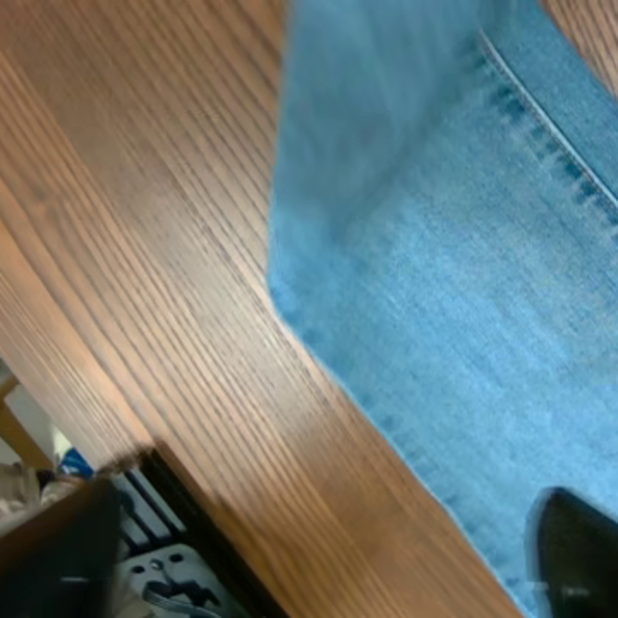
Q: How far is the jeans near (539, 318) displaced sideways from the gripper fingers? (Unit: inches)
A: From here, 3.7 inches right.
